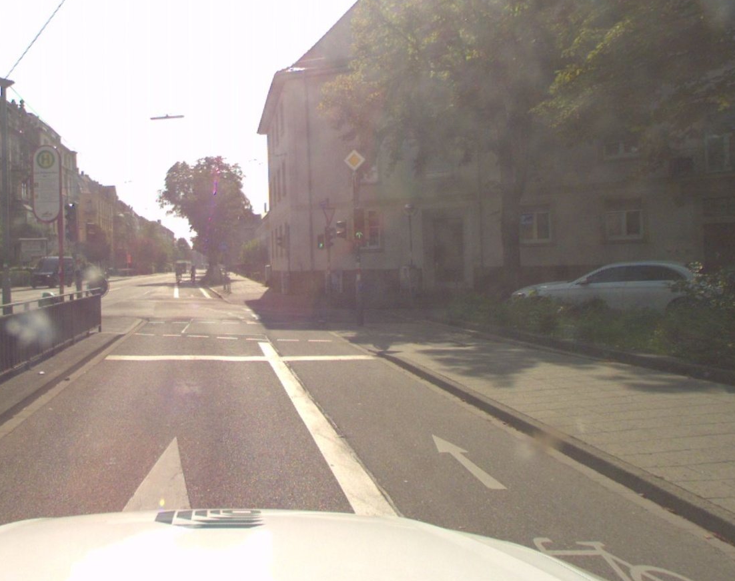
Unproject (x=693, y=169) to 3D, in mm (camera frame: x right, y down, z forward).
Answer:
(10861, -4225, 26008)

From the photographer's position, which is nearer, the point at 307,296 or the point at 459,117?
the point at 459,117

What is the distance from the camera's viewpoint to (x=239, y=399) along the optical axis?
24.9ft

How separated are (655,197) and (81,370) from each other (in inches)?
908

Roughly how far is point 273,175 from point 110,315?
67.4 ft

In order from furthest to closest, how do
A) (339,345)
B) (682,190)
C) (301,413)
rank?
(682,190) → (339,345) → (301,413)

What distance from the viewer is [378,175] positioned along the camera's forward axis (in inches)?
1179

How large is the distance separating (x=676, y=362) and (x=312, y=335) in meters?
7.98

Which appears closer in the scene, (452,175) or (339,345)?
(339,345)

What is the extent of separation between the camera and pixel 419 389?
872cm

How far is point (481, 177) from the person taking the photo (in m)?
28.8

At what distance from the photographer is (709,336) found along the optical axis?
8.75 metres

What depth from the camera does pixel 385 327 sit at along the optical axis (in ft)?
56.1

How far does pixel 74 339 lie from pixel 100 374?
9.14ft

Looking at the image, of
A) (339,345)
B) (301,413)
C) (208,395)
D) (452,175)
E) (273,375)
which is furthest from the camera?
(452,175)

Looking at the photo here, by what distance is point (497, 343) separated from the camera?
510 inches

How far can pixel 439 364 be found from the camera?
10.2 meters

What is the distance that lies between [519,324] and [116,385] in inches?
326

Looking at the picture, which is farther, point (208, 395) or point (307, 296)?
point (307, 296)

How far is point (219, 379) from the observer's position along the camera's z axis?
897 centimetres

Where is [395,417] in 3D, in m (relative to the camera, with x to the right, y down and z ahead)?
(0.23, 1.29, 7.05)

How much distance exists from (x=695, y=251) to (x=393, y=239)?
10644mm

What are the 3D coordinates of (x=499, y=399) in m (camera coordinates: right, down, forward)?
(1.34, 1.16, 7.66)
